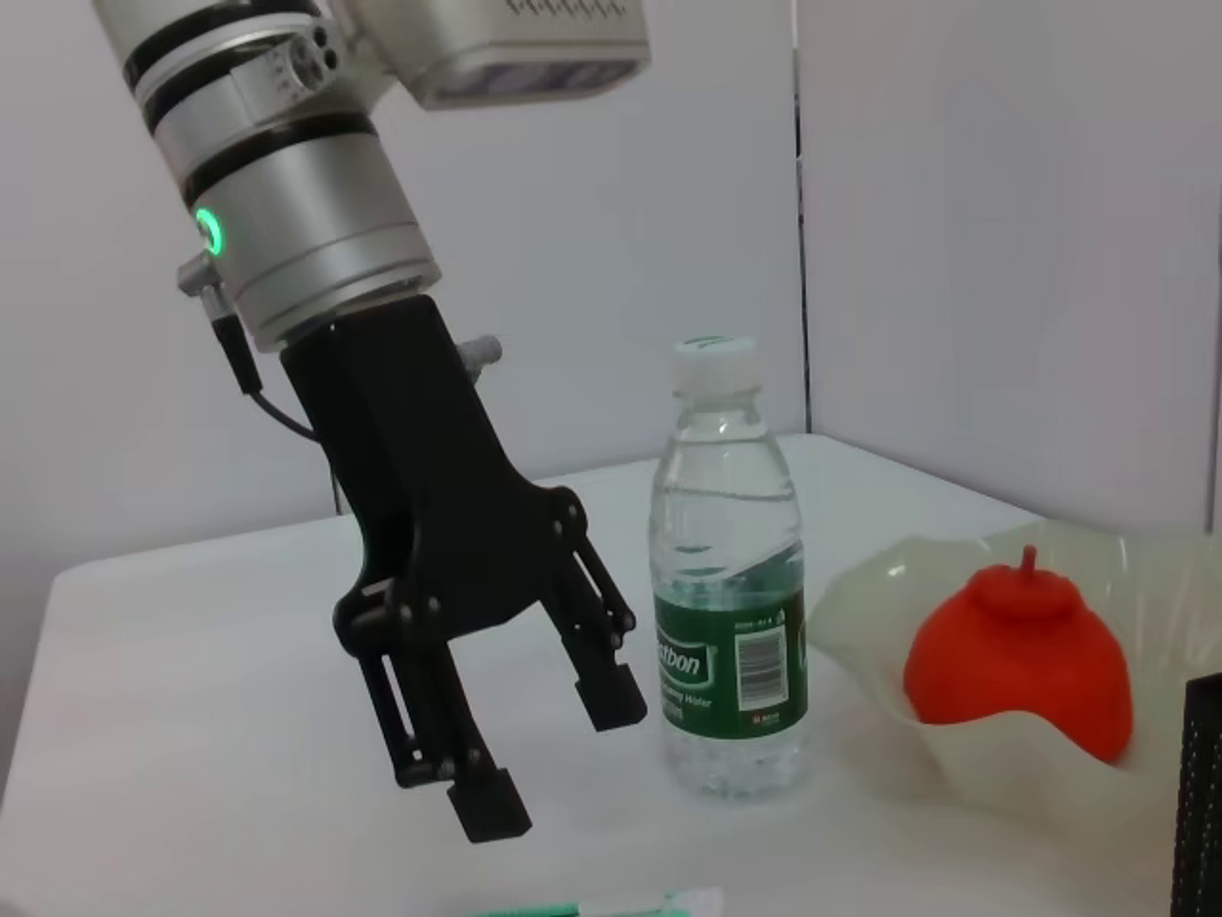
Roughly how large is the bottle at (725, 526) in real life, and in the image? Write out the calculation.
Physical size ≈ 18.0 cm
Opposite edges: (715, 338), (740, 797)
Size in pixels = sqrt((740 - 715)^2 + (797 - 338)^2) = 460 px
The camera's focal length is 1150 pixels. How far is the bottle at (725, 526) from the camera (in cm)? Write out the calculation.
Depth = focal length * physical size / size in pixels = 1150 * 18.0 / 460 = 45.0 cm
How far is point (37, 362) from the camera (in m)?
0.769
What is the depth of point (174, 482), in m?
0.819
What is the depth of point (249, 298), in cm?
31.5
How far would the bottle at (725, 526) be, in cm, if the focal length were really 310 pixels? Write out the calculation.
Depth = focal length * physical size / size in pixels = 310 * 18.0 / 460 = 12.1 cm
